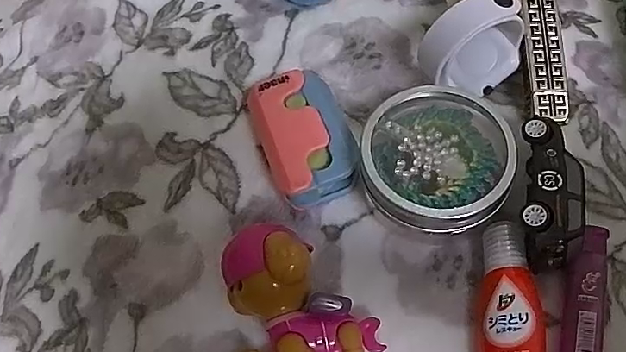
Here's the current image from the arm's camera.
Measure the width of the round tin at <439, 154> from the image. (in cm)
I'd estimate 6.7 centimeters.

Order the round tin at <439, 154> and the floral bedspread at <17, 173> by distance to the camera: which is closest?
The round tin is in front.

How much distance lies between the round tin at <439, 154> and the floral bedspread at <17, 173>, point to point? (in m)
Roughly 0.249 meters.

